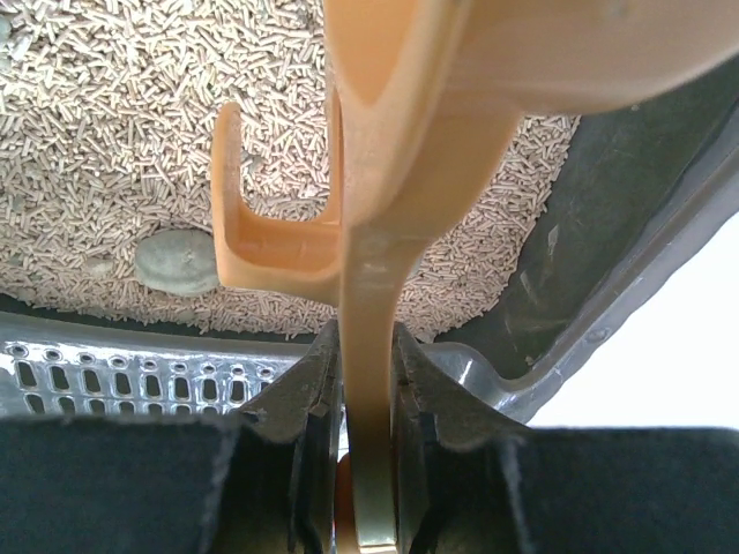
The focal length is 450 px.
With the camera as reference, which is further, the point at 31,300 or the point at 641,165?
the point at 31,300

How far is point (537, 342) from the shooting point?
17.7cm

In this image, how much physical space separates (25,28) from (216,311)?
0.124 meters

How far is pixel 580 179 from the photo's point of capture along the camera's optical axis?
0.545 ft

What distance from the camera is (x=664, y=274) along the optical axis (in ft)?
0.397

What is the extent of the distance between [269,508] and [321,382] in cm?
5.6

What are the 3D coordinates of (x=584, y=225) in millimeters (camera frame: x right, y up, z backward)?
(77, 19, -162)

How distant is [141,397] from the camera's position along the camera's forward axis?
0.165 metres

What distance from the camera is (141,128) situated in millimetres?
153

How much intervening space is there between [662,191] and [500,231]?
0.065 metres

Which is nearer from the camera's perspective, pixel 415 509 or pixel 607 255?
pixel 415 509

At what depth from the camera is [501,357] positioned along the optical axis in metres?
0.194

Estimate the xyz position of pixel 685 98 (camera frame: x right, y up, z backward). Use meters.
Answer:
(0.089, 0.051, -0.127)

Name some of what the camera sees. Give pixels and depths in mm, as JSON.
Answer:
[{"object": "perforated grey panel", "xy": [116, 375], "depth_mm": 158}, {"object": "scoop handle", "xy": [372, 323], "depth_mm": 88}]

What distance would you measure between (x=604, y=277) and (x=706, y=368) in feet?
0.808

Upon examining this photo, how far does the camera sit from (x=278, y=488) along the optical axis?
4.4cm

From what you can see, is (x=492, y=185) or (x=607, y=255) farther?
(x=492, y=185)

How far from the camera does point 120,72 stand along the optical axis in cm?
14.2
